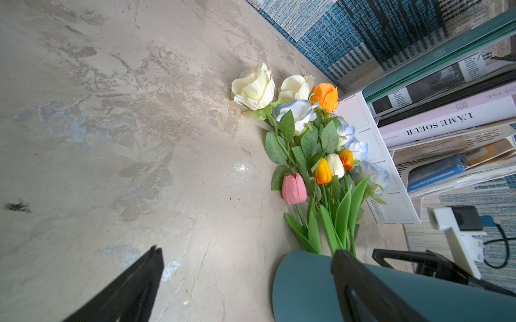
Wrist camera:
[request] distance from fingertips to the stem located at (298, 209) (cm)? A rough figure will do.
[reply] About 22 centimetres.
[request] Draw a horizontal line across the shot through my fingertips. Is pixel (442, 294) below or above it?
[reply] Below.
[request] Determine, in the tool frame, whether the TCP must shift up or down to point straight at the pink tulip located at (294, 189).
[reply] Down.
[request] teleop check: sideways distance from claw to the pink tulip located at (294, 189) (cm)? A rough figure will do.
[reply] Right: 7 centimetres.
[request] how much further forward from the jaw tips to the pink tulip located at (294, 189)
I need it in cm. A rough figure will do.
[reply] About 16 centimetres.
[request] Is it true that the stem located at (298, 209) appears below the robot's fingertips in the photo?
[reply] No.
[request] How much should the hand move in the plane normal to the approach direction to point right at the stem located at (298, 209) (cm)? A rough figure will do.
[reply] Right: 8 centimetres and down: 12 centimetres.
